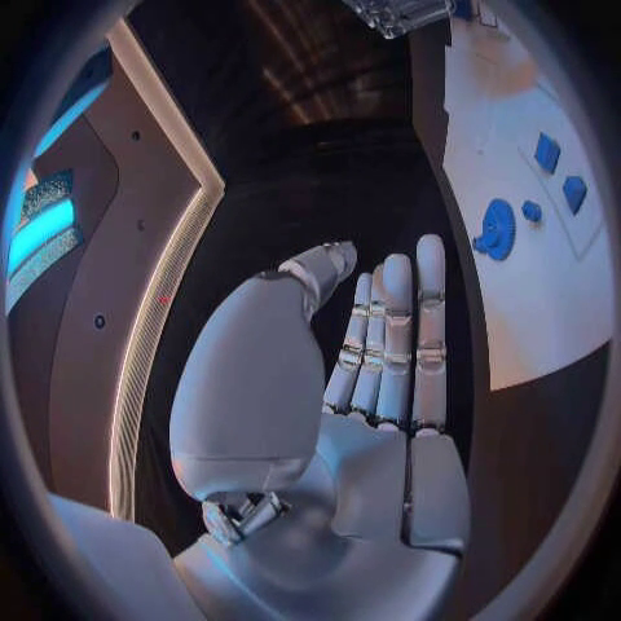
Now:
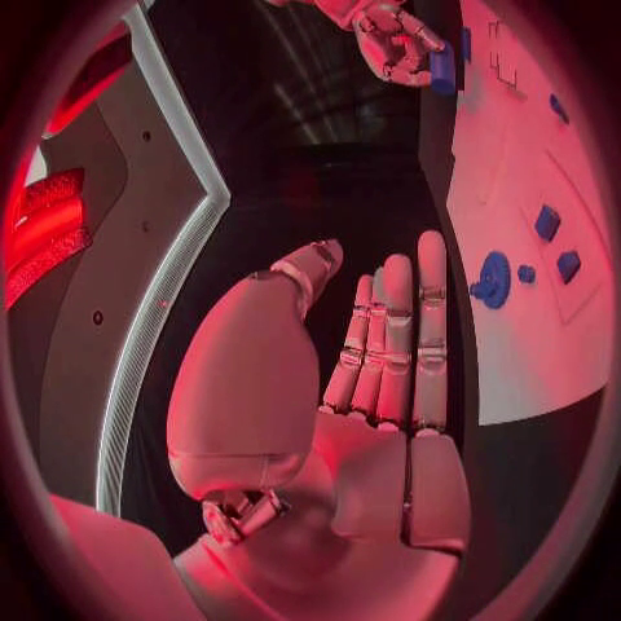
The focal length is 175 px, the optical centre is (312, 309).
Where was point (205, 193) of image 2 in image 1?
[198, 185]
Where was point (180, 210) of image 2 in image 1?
[174, 205]
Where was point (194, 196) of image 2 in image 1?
[188, 189]
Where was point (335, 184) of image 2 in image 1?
[330, 162]
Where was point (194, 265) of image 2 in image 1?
[192, 258]
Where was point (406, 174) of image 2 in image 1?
[402, 146]
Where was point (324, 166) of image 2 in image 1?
[317, 145]
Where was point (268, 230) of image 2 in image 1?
[264, 214]
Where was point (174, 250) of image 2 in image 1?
[170, 245]
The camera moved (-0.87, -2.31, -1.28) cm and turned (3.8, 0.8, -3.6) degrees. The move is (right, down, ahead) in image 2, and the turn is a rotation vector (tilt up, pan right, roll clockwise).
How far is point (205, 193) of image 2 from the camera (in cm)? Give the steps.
Match in image 1: (198, 185)
Lens distortion: too large to triangulate
Estimated depth ≈ 126.0 cm
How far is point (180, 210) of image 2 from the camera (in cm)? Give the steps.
Match in image 1: (174, 205)
Lens distortion: too large to triangulate
Estimated depth ≈ 112.8 cm
